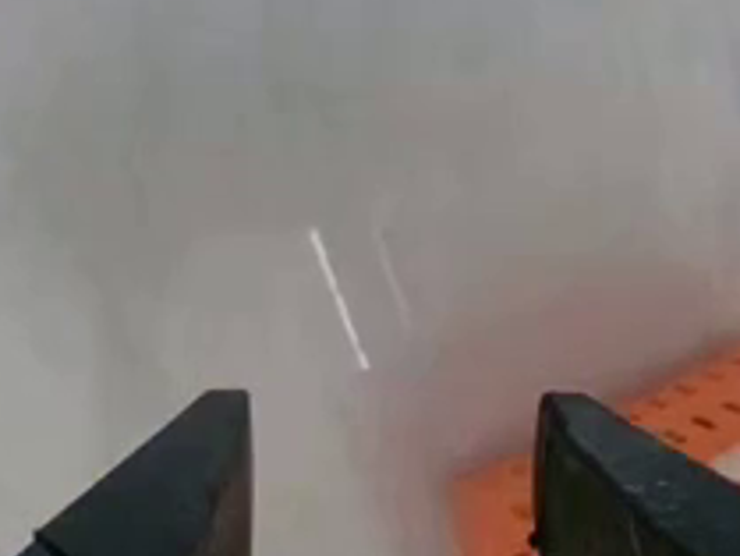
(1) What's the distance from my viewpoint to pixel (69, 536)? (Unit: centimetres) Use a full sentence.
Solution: From the viewpoint of this photo, pixel (69, 536) is 7.5 cm away.
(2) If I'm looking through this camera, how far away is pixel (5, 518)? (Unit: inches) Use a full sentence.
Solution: Pixel (5, 518) has a depth from the camera of 10.0 in.
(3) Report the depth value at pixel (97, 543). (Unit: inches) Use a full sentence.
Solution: Pixel (97, 543) sits 2.9 in from the camera.
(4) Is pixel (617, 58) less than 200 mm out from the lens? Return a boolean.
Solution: False
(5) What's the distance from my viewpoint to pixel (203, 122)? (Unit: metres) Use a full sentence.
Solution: The range from the camera to pixel (203, 122) is 0.245 m.
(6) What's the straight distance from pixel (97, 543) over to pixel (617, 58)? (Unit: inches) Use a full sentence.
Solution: A straight line from pixel (97, 543) to pixel (617, 58) would be 8.4 in long.
